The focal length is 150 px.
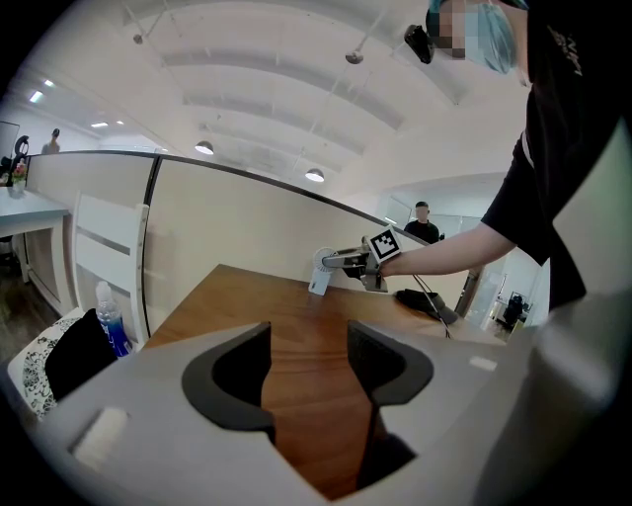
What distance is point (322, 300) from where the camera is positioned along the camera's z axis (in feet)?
1.213

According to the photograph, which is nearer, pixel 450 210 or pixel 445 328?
pixel 445 328

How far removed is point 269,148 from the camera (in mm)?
4061

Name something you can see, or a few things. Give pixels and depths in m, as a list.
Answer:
- fan (320, 266): 0.386 m

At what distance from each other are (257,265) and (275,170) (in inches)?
240.75

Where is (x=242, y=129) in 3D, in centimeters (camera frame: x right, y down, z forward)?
(-210.3, -357.1, 334.9)

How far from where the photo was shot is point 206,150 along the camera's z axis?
269.1cm

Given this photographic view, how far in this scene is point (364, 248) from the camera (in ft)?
1.171

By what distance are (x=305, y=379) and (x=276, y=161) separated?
19.519 ft

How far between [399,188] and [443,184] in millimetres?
923

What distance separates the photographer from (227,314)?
210mm

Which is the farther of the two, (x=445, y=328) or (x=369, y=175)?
(x=369, y=175)

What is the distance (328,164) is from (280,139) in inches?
66.99

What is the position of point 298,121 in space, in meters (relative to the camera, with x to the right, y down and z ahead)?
(-0.399, -3.271, 2.978)

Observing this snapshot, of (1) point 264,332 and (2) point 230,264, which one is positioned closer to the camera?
(1) point 264,332

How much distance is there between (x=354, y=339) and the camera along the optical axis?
0.086 meters

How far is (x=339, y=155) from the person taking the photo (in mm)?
4030

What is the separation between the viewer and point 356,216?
0.467 m
